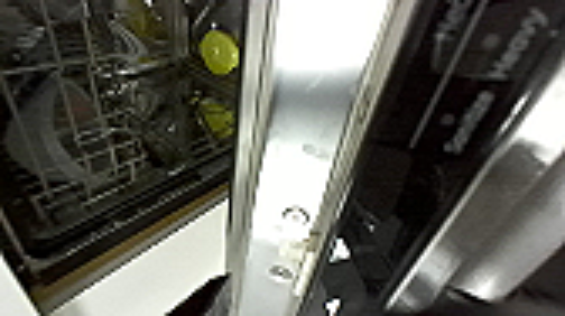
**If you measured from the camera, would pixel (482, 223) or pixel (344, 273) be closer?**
Pixel (482, 223).

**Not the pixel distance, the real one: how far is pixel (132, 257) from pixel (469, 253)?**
Approximately 45.5 cm.

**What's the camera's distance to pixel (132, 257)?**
Approximately 46.2 cm.

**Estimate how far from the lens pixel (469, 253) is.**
Approximately 16.0 cm.

